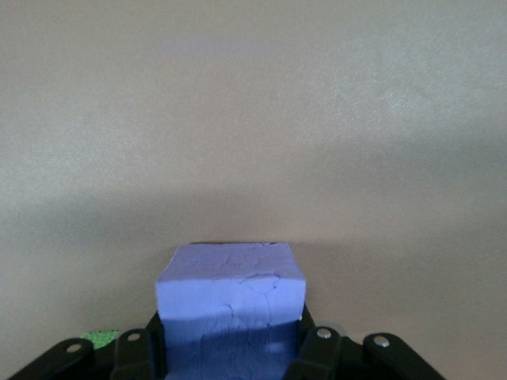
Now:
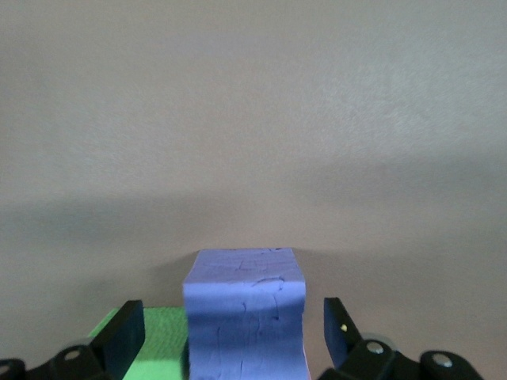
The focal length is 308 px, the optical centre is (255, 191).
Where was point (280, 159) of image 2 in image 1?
[257, 156]
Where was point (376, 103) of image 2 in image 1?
[366, 83]
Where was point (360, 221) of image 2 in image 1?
[355, 222]
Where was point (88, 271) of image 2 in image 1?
[54, 294]
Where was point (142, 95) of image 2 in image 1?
[98, 94]
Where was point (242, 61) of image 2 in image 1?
[206, 46]
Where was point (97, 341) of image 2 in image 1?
on the gripper
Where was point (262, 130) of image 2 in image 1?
[235, 124]
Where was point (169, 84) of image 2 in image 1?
[126, 79]
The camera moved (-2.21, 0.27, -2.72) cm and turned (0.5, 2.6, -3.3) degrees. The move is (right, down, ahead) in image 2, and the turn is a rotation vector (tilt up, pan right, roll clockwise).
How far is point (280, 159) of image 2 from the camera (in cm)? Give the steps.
In image 1: (257, 156)
Lens distortion: small
With the camera's turn undone = (257, 156) rotated by (-0.5, -2.6, 3.3) degrees = (245, 158)
Parallax in x = 245 - 280 = -35 px
Pixels from centre = 245 - 255 = -10 px
Depth = (focal length * move right - pixels from centre * move ahead) / parallax = (308 * (-2.21) - (-10) * (-2.72)) / (-35) = (-680.68 - 27.2) / (-35) = -707.88 / (-35) = 20.2 cm
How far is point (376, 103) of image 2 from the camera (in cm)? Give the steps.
In image 1: (366, 83)
Lens distortion: small
With the camera's turn undone = (366, 83) rotated by (-0.5, -2.6, 3.3) degrees = (356, 94)
Parallax in x = 356 - 376 = -20 px
Pixels from centre = 356 - 255 = 101 px
Depth = (focal length * move right - pixels from centre * move ahead) / parallax = (308 * (-2.21) - 101 * (-2.72)) / (-20) = (-680.68 - (-274.72)) / (-20) = -405.96 / (-20) = 20.3 cm
